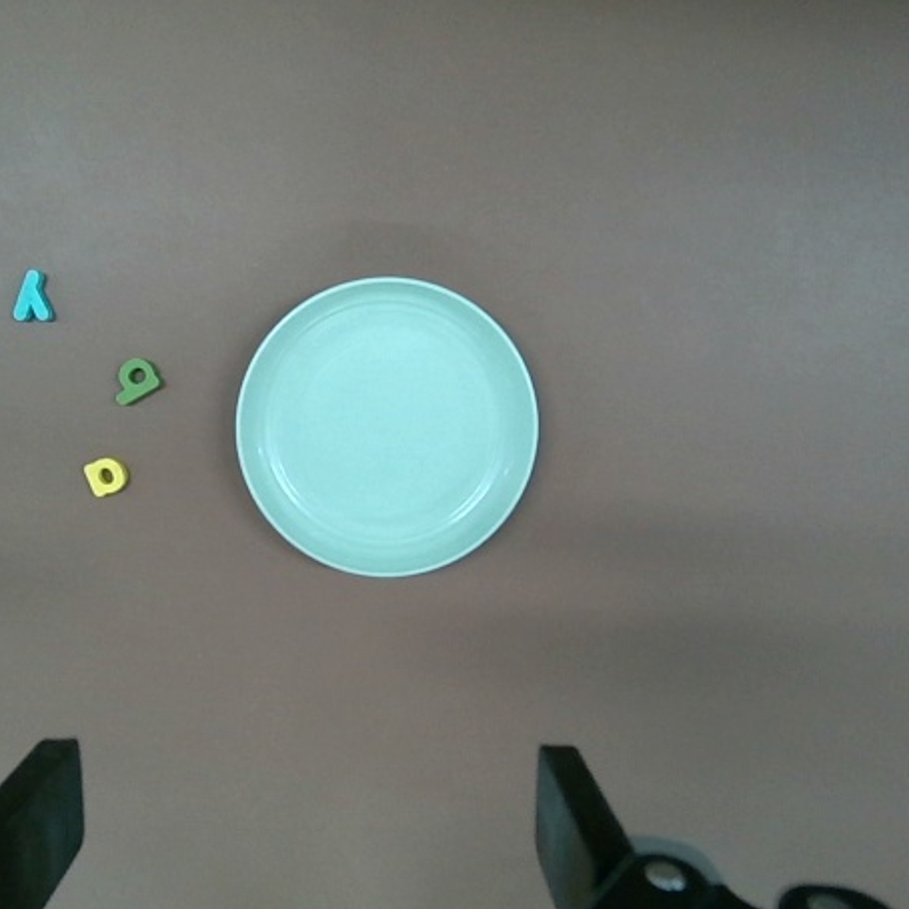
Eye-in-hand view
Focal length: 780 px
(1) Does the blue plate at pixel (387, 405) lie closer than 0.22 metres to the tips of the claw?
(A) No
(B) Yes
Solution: A
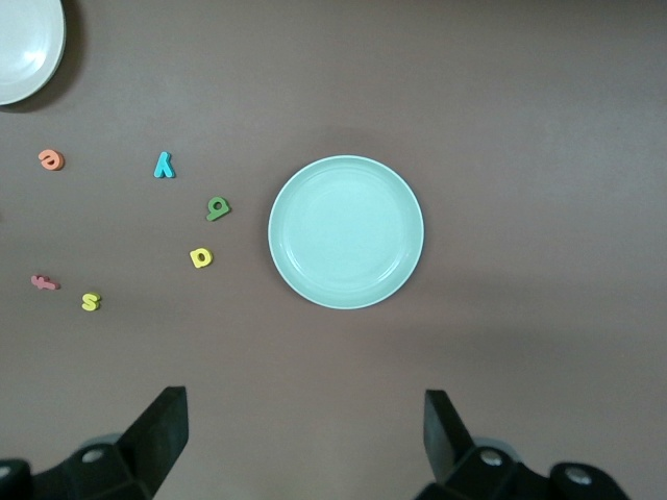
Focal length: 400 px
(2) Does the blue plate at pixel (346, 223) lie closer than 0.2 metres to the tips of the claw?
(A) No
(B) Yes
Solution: A
